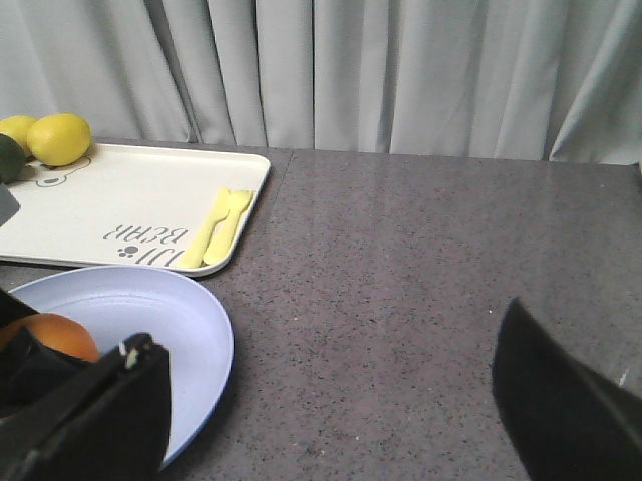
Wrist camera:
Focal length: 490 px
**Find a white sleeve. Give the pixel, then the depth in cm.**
no white sleeve in this image

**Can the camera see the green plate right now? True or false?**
false

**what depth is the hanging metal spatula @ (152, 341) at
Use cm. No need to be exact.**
hanging metal spatula not found

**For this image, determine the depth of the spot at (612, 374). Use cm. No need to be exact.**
39 cm

